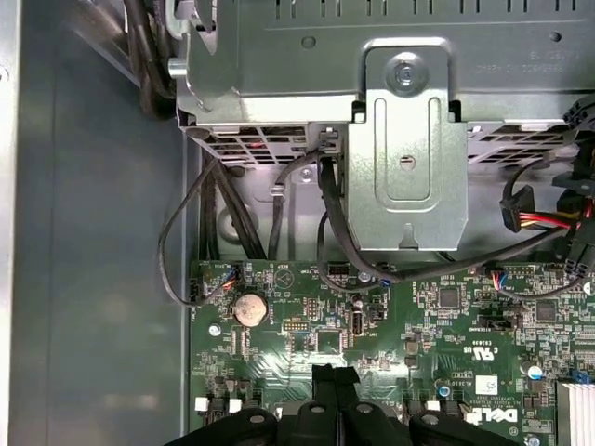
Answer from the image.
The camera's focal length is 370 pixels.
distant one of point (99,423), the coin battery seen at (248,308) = the coin battery seen at (248,308)
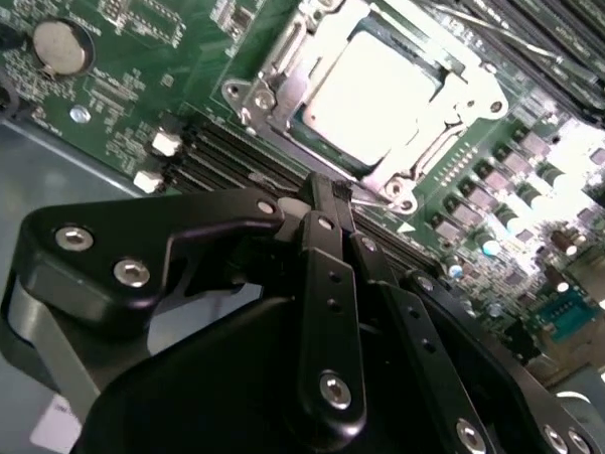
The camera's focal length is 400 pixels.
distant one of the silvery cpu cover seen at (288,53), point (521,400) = the silvery cpu cover seen at (288,53)
